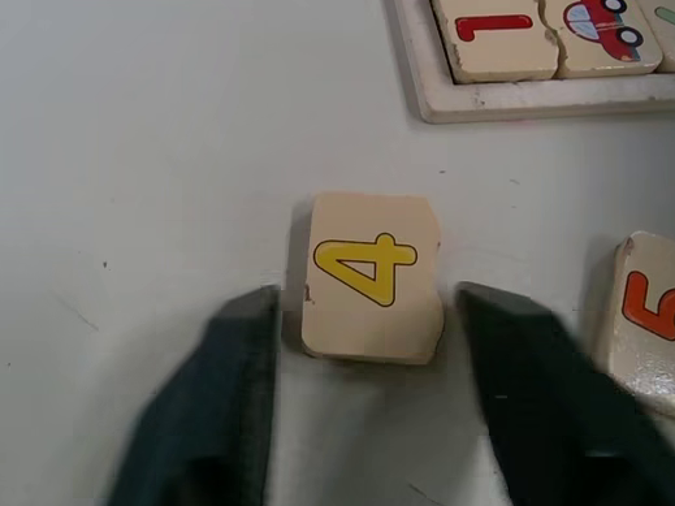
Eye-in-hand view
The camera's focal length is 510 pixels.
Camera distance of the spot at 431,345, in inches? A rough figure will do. 4
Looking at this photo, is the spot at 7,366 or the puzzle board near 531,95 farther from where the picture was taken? puzzle board near 531,95
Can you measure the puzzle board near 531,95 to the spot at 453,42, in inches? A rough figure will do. 1
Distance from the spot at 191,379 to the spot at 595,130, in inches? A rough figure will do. 4
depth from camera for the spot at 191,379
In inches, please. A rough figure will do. 3
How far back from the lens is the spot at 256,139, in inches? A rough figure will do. 5
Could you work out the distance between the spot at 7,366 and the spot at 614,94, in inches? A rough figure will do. 6
